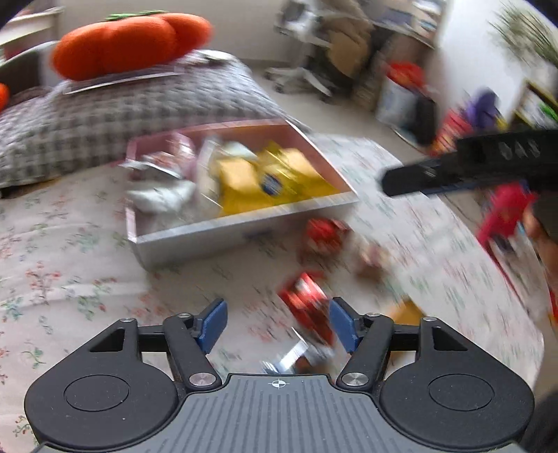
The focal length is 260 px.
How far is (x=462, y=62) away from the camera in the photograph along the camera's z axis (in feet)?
3.497

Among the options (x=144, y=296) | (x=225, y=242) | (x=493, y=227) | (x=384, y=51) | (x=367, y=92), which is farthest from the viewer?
(x=367, y=92)

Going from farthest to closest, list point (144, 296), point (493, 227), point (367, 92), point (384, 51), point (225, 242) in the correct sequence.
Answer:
point (367, 92) > point (384, 51) > point (493, 227) > point (225, 242) > point (144, 296)

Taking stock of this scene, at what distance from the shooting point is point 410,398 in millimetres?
49

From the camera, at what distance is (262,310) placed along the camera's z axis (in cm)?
23.6

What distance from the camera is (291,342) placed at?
21.9cm

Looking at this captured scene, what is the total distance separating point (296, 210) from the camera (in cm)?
26.4

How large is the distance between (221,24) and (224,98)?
1918 mm

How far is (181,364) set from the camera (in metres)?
0.066

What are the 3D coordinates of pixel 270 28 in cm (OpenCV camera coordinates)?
(-8.0, -183.6, 169.1)

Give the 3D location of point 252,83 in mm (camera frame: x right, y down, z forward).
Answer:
(-58, -333, 474)

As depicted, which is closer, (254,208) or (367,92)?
(254,208)

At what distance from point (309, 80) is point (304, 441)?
196.0 cm

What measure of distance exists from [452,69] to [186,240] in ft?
6.276

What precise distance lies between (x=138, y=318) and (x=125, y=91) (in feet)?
1.277

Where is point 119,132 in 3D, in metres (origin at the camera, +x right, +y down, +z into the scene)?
(-0.241, -0.163, 0.312)

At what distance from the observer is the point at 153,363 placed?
0.594 ft

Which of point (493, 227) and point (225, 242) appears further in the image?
point (493, 227)

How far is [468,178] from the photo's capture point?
10.2 centimetres

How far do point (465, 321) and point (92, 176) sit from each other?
546 mm

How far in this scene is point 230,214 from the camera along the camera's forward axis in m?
0.259

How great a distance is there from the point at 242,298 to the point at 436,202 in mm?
406

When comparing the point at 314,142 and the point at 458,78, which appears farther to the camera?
the point at 458,78
